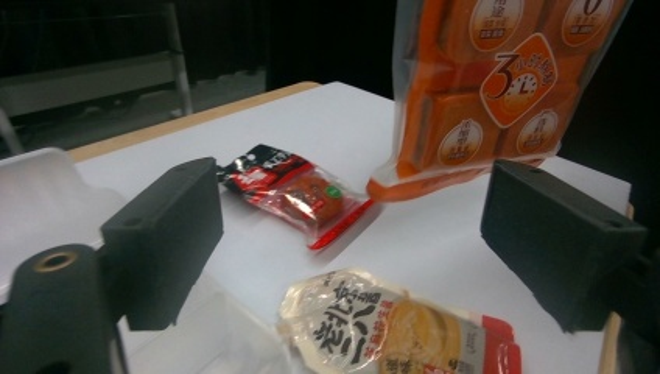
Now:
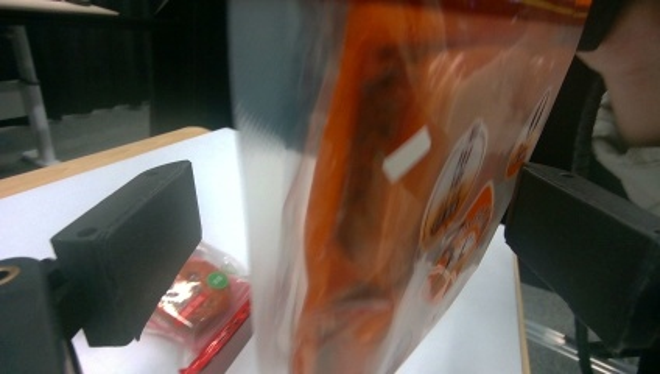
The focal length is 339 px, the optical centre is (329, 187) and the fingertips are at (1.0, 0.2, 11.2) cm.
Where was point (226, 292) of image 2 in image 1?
[339, 201]
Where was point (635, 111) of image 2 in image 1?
out of view
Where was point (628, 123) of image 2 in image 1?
out of view
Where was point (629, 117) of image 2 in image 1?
out of view
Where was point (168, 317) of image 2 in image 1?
[299, 211]
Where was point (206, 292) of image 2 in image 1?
[325, 198]
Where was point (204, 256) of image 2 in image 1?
[322, 176]
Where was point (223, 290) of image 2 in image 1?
[337, 199]
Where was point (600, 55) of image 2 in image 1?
out of view
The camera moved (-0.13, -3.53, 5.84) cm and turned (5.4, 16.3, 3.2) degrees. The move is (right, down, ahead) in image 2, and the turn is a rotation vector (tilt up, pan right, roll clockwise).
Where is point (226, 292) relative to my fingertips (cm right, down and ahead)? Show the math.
Same point in image 1: (339, 201)
Lens distortion: small
Corrected for the turn = (339, 201) rotated by (-5.4, -16.3, -3.2) degrees = (242, 237)
Parallax in y = 237 − 292 = -55 px
Pixels from centre = 237 − 187 = 50 px
Depth = (focal length × move down − pixels from centre × move ahead) / parallax = (339 × (-3.53) − 50 × 5.84) / (-55) = (-1196.67 − 292) / (-55) = -1488.67 / (-55) = 27.1 cm
Right of the camera = (x − centre x) × depth / focal length = (226 − 329) × 27.1 / 339 = -8.2 cm
Down from the camera = (y − centre y) × depth / focal length = (292 − 187) × 27.1 / 339 = 8.4 cm
From the fingertips = (right, down, depth) − fingertips = (-8.2, 8.4, 27.1) − (1.0, 0.2, 11.2) = (-9.2, 8.2, 15.9) cm
Would the fingertips close on that exact spot? no
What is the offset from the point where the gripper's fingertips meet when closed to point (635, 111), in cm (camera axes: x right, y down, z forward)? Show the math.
Same point in image 1: out of view, so can't triangulate
Estimated depth ≈ 23.9 cm
Right of the camera ≈ 21.8 cm
Down from the camera ≈ -5.4 cm
From the fingertips = (right, down, depth) − fingertips = (21.8, -5.4, 23.9) − (1.0, 0.2, 11.2) = (20.8, -5.6, 12.7) cm
Would the fingertips close on that exact spot? no
